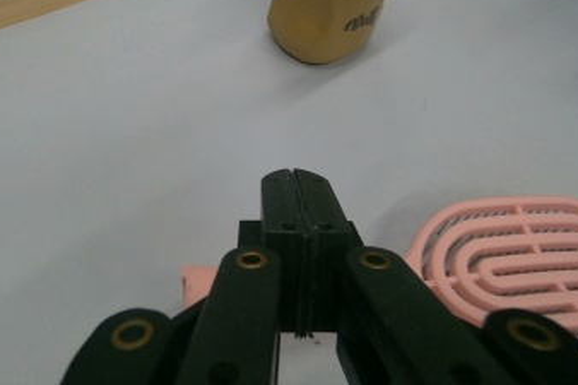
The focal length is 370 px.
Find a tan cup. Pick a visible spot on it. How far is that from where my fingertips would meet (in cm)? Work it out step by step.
Where the fingertips would meet: at (285, 204), depth ≈ 11.4 cm
Tan cup: at (324, 12), depth ≈ 24.4 cm
Forward = object depth - fingertip depth = 24.4 - 11.4 = 13.0 cm
Right of the fingertips ≈ 3.7 cm
Down from the fingertips ≈ -11.8 cm
Distance = sqrt(forward^2 + right^2 + down^2) = sqrt(13.0^2 + 3.7^2 + (-11.8)^2) = 17.9 cm
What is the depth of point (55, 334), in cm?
17.0
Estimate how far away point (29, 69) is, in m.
0.26
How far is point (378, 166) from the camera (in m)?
0.23
